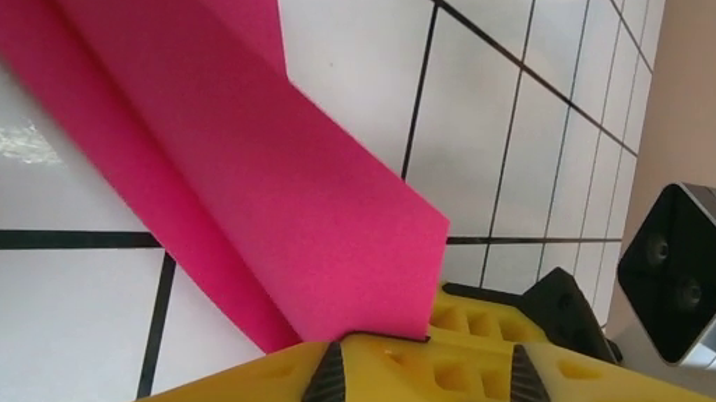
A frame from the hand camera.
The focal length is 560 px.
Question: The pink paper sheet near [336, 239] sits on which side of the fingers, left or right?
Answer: left

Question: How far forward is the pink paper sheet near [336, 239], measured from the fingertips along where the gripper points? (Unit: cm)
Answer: 4

